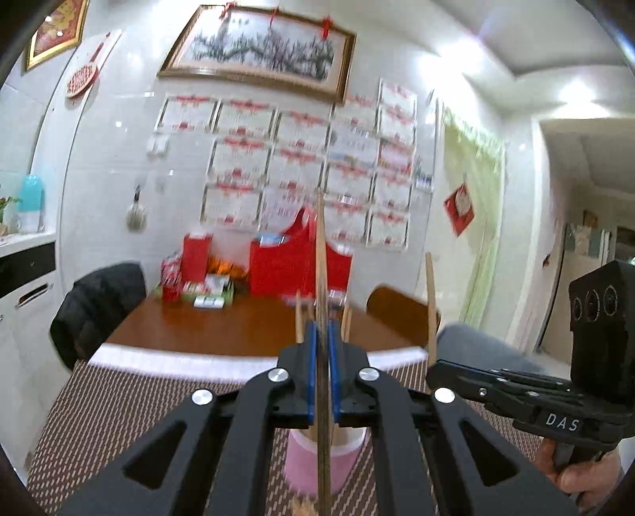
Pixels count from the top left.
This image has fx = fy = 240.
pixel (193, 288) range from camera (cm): 79.0
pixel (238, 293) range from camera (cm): 91.2
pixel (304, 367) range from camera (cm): 8.1
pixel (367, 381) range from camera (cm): 7.0
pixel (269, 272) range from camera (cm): 91.8
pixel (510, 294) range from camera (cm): 166.7
